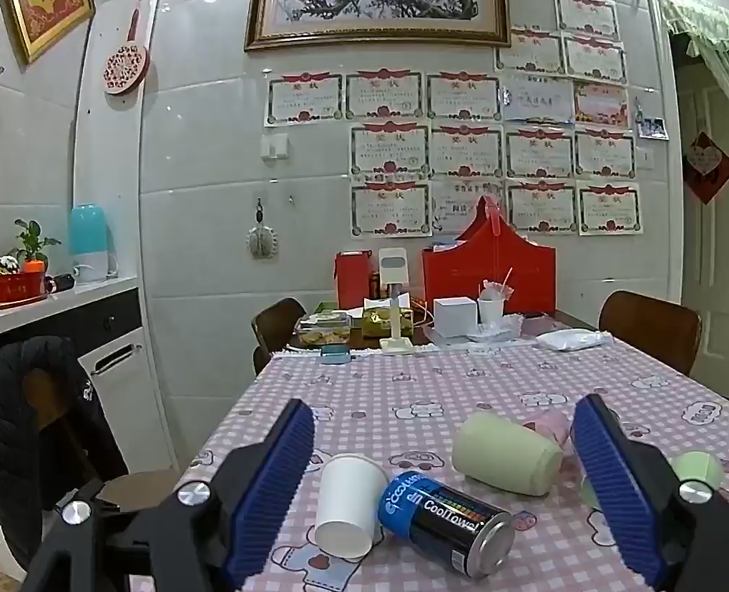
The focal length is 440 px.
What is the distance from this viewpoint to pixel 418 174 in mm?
1446

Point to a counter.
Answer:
(31, 312)

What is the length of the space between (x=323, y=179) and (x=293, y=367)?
768mm

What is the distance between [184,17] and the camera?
1.39 metres

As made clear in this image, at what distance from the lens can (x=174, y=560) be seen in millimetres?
67

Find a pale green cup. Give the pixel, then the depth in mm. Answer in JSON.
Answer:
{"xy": [506, 453], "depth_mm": 414}

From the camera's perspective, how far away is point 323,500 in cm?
37.5

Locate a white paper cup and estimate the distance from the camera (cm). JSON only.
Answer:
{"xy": [347, 505], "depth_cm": 36.0}

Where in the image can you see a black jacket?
(38, 427)

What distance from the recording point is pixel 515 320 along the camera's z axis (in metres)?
1.02

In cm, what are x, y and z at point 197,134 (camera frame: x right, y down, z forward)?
(-63.0, -57.6, 145.7)

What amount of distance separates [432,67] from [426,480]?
141.0cm

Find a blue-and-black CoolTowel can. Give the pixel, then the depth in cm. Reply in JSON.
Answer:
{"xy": [449, 520], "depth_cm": 31.7}

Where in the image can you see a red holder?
[488,269]

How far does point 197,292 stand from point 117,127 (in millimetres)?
727

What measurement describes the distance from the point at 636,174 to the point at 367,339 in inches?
47.24

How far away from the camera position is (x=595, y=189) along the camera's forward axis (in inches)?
55.86

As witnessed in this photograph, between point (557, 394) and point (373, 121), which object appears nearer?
point (557, 394)

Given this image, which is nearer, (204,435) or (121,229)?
(121,229)

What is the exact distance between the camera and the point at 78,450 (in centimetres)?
92.3

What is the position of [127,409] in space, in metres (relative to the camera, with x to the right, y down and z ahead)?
(-0.851, 0.392, 1.365)

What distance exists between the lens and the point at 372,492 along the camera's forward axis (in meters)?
0.38

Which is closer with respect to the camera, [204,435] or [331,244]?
[331,244]
